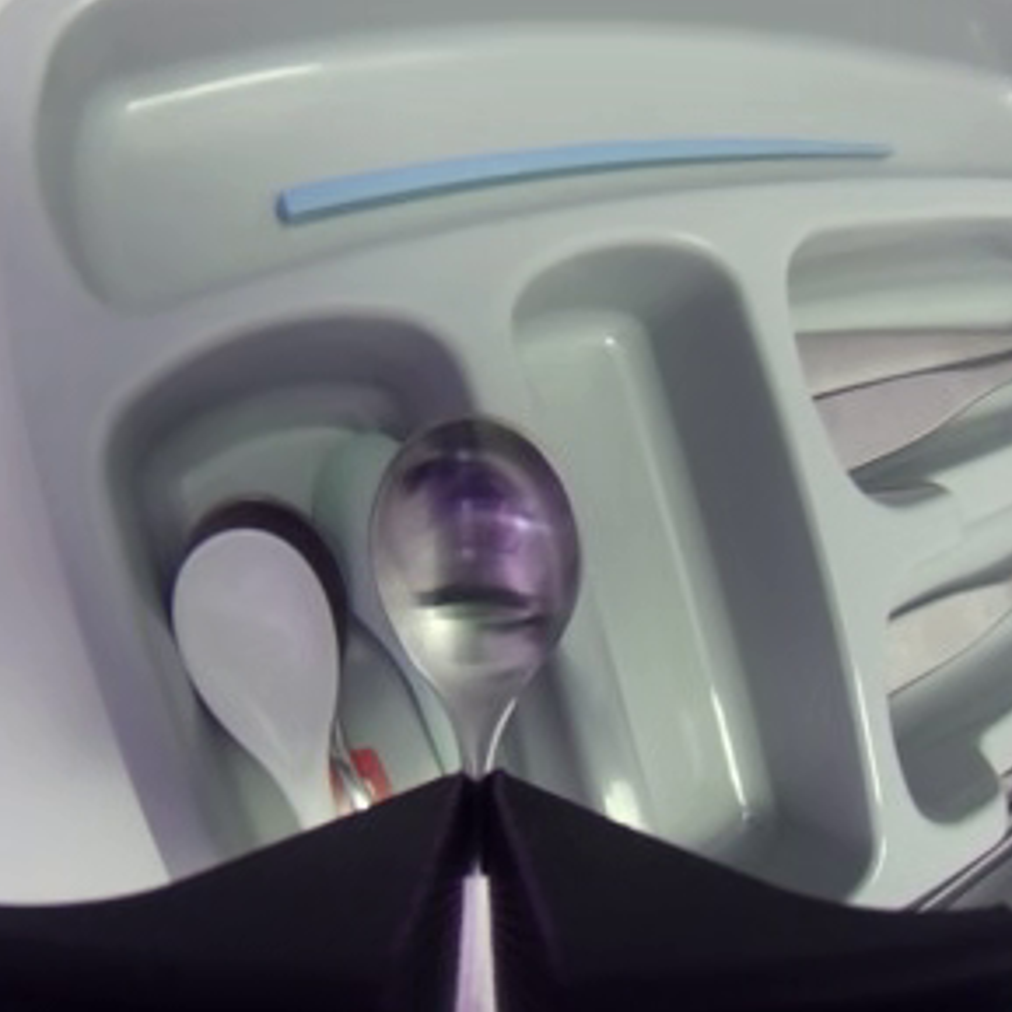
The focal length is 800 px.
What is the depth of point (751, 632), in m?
0.149
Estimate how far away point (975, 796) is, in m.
0.141
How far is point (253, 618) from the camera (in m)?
0.126
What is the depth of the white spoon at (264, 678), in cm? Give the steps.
Real span ~ 2.5 cm
Edge pixels: (204, 701), (342, 649)
Span in the image = sqrt((342 - 204)**2 + (701 - 649)**2) = 147 px
Depth = focal length * real span / span in the image = 800 * 2.5 / 147 = 13.6 cm
